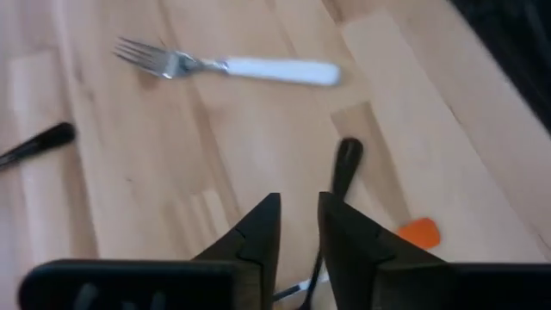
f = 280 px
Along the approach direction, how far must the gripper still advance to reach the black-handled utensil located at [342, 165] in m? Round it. Approximately 0.07 m.
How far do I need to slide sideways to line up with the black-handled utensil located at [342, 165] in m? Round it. 0.03 m right, roughly.
